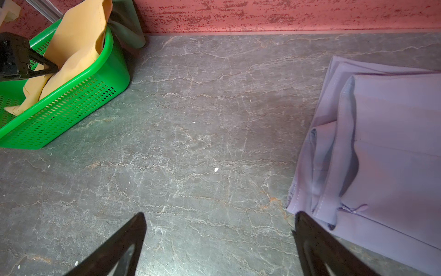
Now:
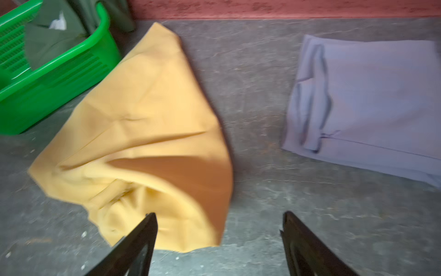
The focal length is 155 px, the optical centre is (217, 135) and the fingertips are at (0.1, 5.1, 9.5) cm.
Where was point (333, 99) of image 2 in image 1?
[360, 158]
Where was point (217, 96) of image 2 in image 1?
[218, 129]
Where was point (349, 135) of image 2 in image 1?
[380, 215]
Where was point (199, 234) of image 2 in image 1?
out of view
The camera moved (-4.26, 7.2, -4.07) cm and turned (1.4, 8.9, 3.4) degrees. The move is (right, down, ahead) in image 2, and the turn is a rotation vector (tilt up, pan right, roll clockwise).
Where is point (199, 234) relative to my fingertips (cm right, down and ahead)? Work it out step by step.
In image 1: out of view, so can't triangulate
Estimated depth: about 16.4 cm
Right of the camera: about -2.0 cm
Down from the camera: about 9.8 cm
Offset = (right, down, depth) - fingertips = (-2.0, 9.8, 16.4) - (0.1, 5.1, 9.5) = (-2.1, 4.7, 6.9) cm
Would the fingertips close on that exact spot? no
